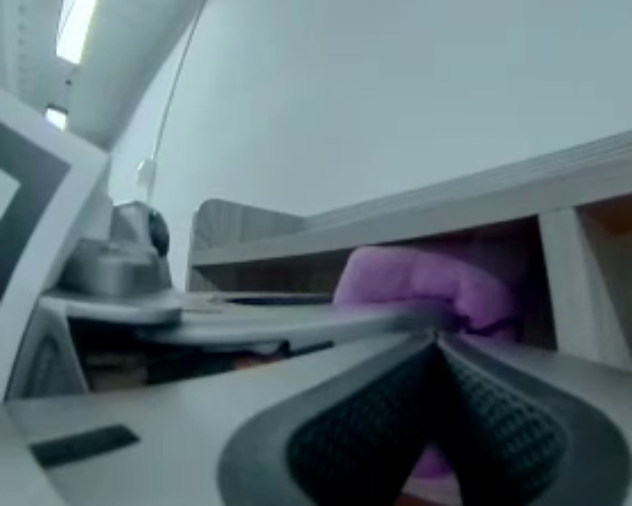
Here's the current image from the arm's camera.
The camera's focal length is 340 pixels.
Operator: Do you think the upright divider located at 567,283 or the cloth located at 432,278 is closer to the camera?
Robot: the upright divider
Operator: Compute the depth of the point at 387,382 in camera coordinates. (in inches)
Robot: 3.6 inches
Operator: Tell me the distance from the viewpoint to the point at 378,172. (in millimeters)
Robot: 338 millimeters
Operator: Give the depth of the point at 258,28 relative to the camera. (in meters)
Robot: 0.684 meters
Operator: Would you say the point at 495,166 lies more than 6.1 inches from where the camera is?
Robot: yes
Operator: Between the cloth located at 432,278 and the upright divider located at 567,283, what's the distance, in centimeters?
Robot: 5.4 centimeters
